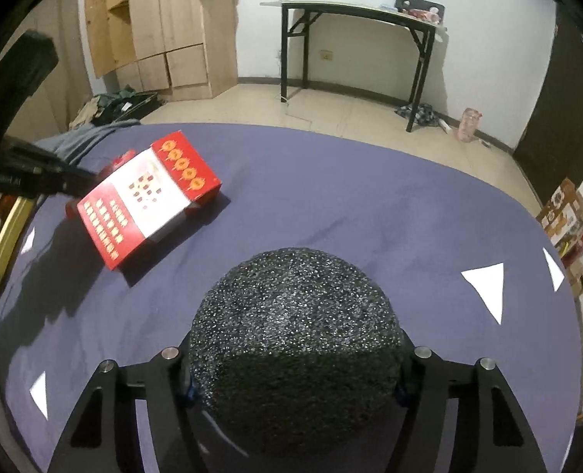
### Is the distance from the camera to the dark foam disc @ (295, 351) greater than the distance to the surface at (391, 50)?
no

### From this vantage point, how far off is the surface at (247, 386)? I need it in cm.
6.2 cm.

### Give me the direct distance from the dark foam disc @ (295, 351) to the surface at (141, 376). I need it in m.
It's about 0.058 m.

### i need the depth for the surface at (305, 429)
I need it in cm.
5.8 cm from the camera.

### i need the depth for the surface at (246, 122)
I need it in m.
It's roughly 1.296 m from the lens.

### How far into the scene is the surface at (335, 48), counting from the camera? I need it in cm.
Close to 141.5 cm.

